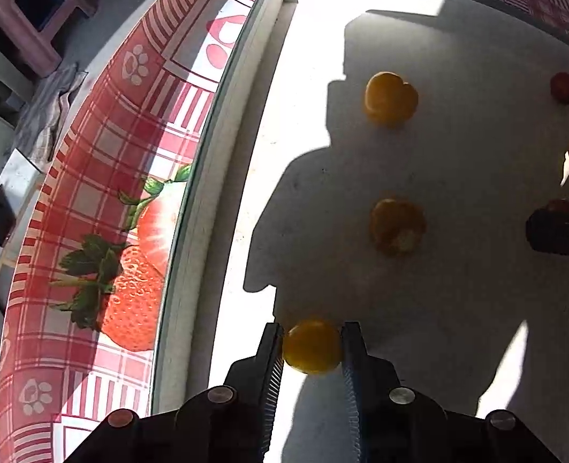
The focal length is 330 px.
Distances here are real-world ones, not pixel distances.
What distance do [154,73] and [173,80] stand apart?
11 millimetres

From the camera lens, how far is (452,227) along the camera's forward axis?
132mm

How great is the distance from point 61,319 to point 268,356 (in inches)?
3.58

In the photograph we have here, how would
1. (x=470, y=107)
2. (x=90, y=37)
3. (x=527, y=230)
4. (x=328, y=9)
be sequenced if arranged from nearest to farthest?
1. (x=527, y=230)
2. (x=470, y=107)
3. (x=328, y=9)
4. (x=90, y=37)

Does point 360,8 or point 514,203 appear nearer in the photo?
point 514,203

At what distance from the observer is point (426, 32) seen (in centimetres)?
16.0

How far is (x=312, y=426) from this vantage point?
0.118 metres

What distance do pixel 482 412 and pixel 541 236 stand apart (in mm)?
84

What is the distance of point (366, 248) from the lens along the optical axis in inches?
5.23

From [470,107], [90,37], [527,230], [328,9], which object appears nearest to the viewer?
[527,230]

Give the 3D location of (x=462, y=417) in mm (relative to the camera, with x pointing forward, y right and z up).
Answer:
(67, 46, -48)

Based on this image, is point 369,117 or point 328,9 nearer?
point 369,117

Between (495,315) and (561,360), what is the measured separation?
5.3cm

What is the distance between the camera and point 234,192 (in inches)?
5.61

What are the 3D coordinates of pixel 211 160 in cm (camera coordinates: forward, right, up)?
(12.3, -2.8, 2.7)

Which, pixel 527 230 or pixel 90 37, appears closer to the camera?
pixel 527 230

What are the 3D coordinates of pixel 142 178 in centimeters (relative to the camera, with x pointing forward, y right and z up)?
(13.9, -6.4, 2.4)

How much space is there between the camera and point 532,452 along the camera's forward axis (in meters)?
0.045

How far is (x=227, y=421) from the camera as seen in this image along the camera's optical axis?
0.072 meters

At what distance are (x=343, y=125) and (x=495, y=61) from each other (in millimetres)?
116

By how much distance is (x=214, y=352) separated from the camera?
0.127 metres

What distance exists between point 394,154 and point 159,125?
0.110m

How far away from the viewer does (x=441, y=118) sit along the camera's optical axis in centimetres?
14.5
